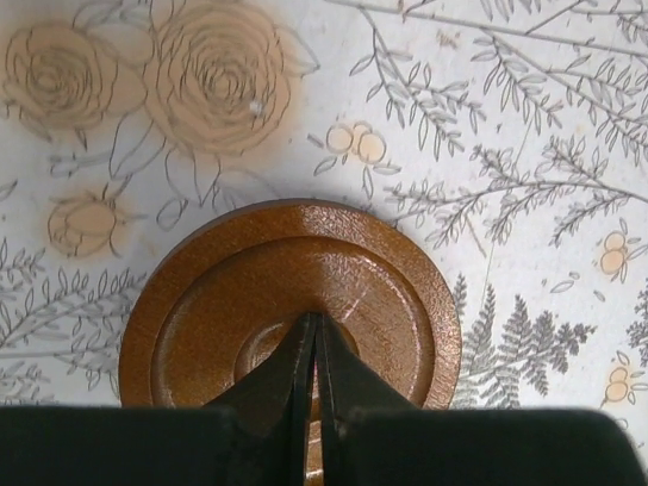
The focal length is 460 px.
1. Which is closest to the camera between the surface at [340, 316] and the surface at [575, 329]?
The surface at [340, 316]
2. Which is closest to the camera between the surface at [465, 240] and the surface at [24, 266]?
The surface at [24, 266]
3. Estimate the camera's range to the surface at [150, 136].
130 millimetres
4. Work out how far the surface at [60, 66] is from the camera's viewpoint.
122 millimetres
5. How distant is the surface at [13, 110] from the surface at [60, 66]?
17 millimetres
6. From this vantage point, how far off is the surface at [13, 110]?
122 millimetres
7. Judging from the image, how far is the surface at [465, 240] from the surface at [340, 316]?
50 millimetres
